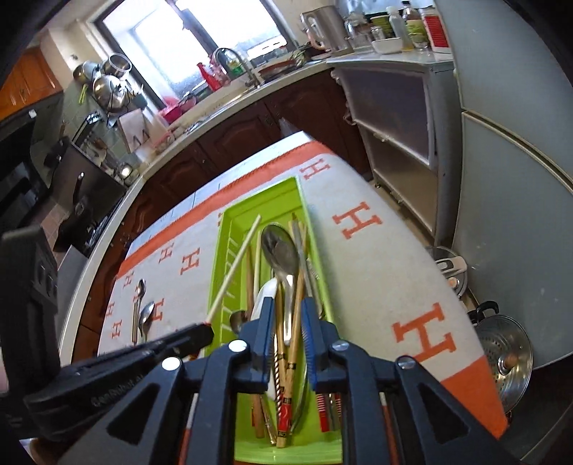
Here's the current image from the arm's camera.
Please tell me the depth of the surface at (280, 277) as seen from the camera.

21.6 centimeters, roughly.

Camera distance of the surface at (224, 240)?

I'd estimate 26.8 centimeters.

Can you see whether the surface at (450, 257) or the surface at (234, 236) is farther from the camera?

That would be the surface at (450, 257).

